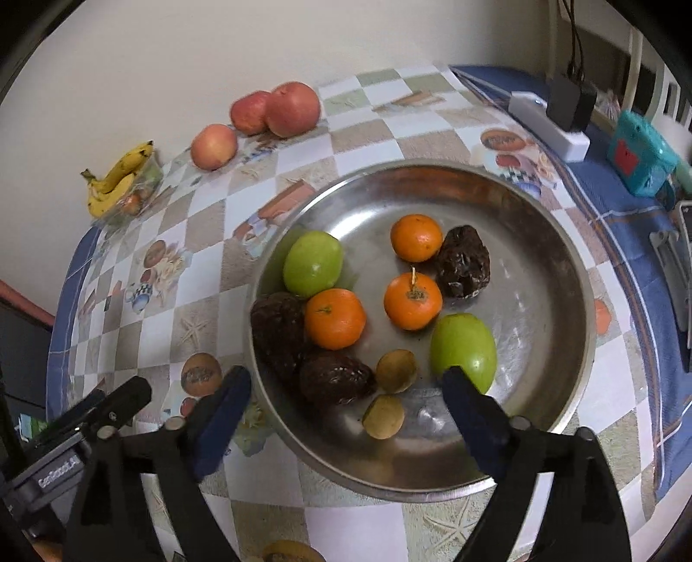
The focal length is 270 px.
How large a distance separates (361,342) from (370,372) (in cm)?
2.6

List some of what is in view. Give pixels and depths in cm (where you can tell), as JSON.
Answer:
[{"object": "steel bowl", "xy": [541, 241], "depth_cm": 14.8}, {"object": "black plug", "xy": [557, 116]}, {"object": "teal box", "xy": [640, 158]}]

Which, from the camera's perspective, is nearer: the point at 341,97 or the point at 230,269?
the point at 230,269

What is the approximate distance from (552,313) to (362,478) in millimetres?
159

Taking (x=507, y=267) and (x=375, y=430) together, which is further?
(x=507, y=267)

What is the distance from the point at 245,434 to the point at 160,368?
4.97 inches

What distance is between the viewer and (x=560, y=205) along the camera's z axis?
171mm

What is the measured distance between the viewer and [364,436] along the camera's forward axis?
15.0 cm

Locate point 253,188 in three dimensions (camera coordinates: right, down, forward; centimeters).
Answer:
(-10.1, -12.2, 26.6)

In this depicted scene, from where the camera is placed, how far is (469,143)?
8.31 inches

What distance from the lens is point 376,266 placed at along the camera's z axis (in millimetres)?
196

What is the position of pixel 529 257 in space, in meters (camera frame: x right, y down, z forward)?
(0.136, -0.029, 0.159)

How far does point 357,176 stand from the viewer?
19.5 centimetres

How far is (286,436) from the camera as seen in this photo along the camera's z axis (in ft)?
0.437

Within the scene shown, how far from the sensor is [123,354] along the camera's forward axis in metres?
0.243

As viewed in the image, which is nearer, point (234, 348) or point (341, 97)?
point (234, 348)

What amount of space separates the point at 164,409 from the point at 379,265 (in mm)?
240

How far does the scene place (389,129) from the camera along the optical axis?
24.3 centimetres
